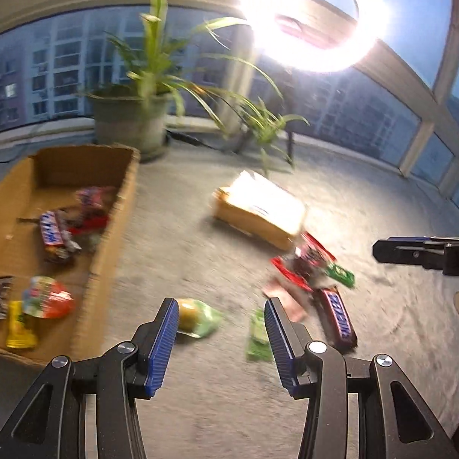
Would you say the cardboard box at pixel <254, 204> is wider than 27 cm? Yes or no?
No

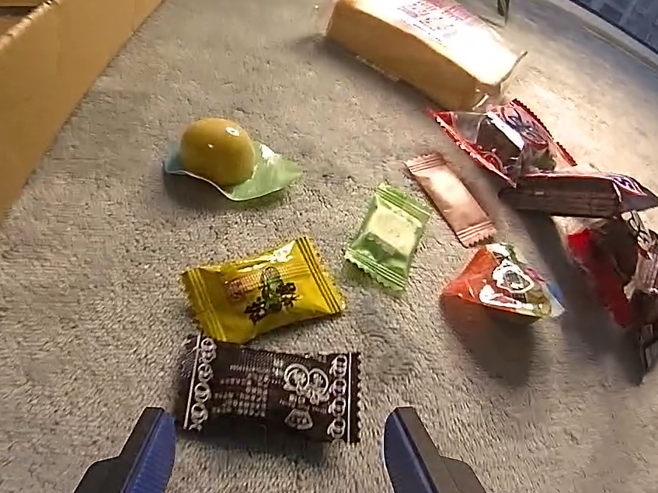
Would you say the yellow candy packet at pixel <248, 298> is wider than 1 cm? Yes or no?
Yes

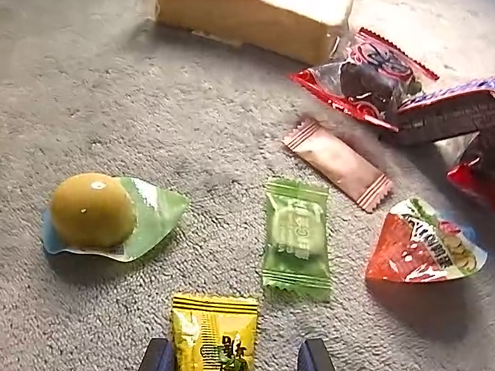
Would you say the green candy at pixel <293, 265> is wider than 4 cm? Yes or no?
No

